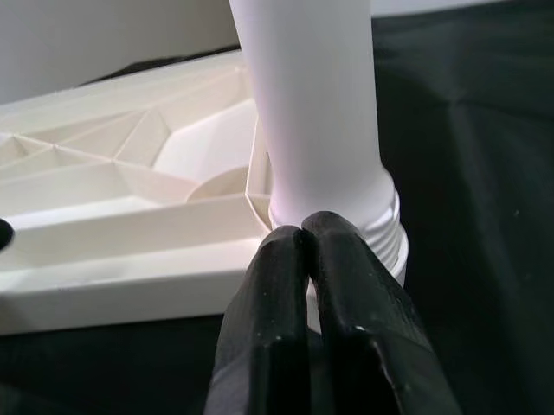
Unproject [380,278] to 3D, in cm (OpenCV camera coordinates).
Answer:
(1.9, 1.4, 6.3)

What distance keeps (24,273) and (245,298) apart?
19.8 centimetres

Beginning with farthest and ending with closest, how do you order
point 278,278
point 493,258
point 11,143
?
point 11,143, point 493,258, point 278,278

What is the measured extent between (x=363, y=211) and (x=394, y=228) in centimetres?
2.1

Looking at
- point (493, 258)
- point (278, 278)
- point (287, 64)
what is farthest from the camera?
point (493, 258)

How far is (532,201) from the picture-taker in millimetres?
176

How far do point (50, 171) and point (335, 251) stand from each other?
0.243 metres

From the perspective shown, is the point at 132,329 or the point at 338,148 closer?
the point at 338,148

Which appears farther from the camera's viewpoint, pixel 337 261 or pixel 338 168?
pixel 338 168

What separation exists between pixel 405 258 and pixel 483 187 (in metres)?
0.076

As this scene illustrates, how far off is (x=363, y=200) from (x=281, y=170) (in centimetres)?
3.0

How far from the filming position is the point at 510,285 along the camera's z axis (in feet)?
0.471

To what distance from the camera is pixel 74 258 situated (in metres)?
0.203

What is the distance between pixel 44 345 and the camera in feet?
0.585

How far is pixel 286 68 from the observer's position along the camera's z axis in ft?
0.305

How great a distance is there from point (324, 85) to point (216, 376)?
0.074m

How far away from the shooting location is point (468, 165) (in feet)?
0.675

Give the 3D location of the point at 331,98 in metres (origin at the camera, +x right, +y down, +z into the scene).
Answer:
(0.015, -0.029, 0.097)

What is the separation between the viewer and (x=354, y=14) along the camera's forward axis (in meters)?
0.089

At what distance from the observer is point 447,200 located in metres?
0.187

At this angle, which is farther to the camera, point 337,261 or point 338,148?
point 338,148

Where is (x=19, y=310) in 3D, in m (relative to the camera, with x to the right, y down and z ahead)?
(-0.127, 0.053, 0.172)

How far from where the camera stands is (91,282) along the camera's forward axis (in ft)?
0.542
